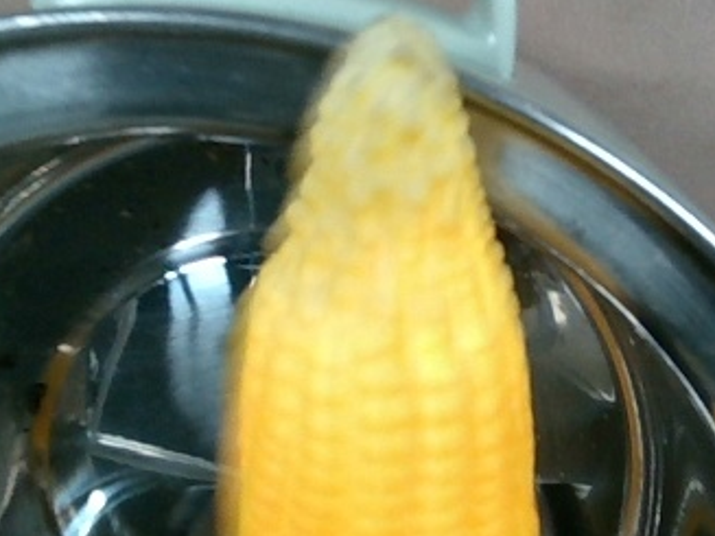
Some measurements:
yellow corn cob pixel:
(374,449)
